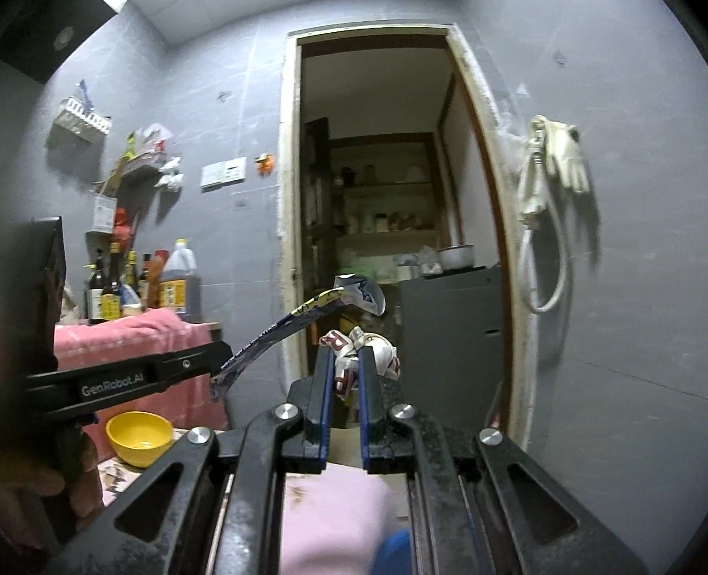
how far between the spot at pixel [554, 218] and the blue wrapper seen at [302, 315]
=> 0.751 metres
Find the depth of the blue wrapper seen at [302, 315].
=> 0.167 metres
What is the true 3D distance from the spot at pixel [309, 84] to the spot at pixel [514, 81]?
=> 1.253 metres
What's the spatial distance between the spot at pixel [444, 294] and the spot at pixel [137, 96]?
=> 1.745 metres
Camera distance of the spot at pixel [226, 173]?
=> 0.837 metres
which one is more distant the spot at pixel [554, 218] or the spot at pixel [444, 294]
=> the spot at pixel [444, 294]
